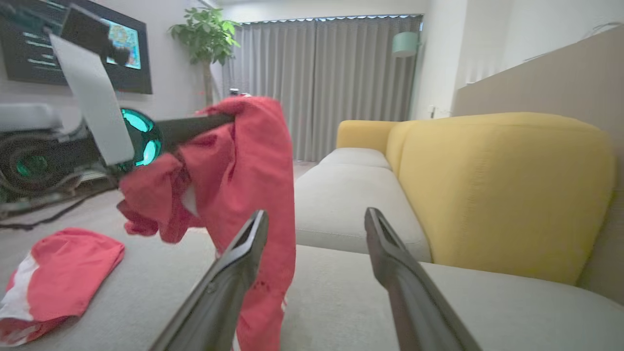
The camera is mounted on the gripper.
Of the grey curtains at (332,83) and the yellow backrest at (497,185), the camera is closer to the yellow backrest.
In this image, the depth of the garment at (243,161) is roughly 228 mm.
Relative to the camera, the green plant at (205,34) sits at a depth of 3010 mm.
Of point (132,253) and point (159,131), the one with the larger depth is point (132,253).
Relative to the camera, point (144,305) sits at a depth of 332 mm.
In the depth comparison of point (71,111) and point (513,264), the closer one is point (513,264).
